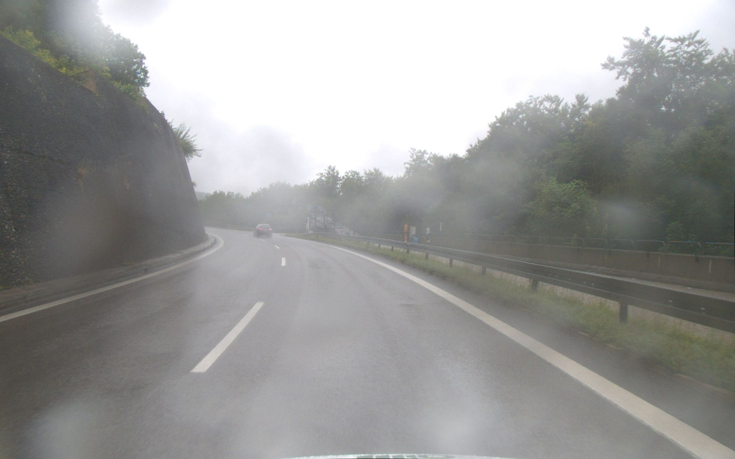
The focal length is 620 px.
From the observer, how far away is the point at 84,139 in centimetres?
2051

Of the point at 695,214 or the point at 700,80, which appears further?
the point at 700,80

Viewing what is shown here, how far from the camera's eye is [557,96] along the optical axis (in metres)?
63.6

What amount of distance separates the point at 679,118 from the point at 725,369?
4371cm

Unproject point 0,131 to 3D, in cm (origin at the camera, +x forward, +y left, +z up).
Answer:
(1486, 897, 216)

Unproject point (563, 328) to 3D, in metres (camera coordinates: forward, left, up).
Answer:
(9.37, -2.88, -1.49)

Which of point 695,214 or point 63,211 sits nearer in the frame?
point 63,211

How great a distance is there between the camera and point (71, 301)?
1261cm

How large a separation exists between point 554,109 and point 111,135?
164 feet

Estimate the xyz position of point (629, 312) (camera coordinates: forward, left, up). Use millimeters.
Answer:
(8560, -3542, -1144)

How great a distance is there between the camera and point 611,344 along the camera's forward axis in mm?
7822

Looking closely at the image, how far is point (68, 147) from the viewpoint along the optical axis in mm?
19061

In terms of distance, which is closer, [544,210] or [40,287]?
[40,287]

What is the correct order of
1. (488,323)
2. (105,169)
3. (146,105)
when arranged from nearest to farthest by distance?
(488,323) → (105,169) → (146,105)

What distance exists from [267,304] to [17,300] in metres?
4.82

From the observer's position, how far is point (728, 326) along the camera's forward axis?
6220 mm

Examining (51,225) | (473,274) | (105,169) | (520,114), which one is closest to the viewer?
(51,225)

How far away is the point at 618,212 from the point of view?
37976 millimetres

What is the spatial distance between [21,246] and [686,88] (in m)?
39.0

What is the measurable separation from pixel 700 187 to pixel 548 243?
11.0 m

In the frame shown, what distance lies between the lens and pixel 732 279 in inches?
709

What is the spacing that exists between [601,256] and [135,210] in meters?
19.2

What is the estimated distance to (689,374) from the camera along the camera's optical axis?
6.18m
